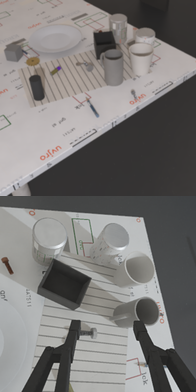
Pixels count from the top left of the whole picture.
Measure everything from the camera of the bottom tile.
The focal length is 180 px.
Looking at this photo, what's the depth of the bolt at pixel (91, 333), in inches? 17.8 inches
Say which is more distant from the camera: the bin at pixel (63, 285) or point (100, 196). point (100, 196)
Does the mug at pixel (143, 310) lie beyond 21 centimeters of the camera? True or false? true
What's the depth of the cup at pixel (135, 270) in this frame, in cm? 53.1 centimeters
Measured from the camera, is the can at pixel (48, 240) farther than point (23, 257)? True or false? false
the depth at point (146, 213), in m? 1.741 meters
